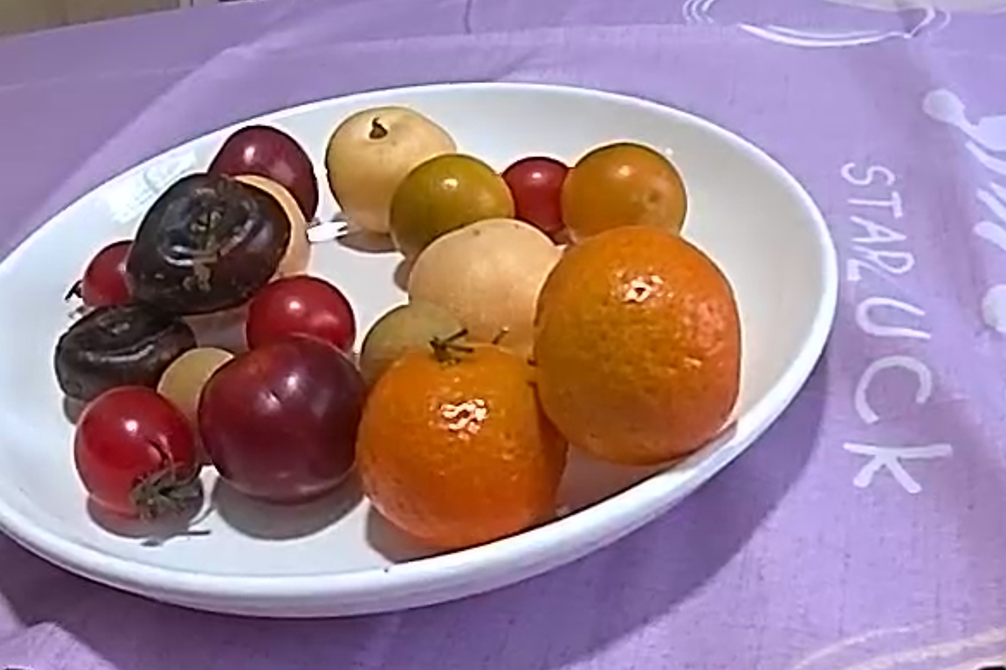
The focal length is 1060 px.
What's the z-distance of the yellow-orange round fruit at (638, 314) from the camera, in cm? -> 20.3
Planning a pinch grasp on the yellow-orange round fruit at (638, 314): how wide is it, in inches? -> 1.6
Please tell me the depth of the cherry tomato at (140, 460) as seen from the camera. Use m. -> 0.241
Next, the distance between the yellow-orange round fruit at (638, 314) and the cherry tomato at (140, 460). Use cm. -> 12.2
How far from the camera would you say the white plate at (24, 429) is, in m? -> 0.281
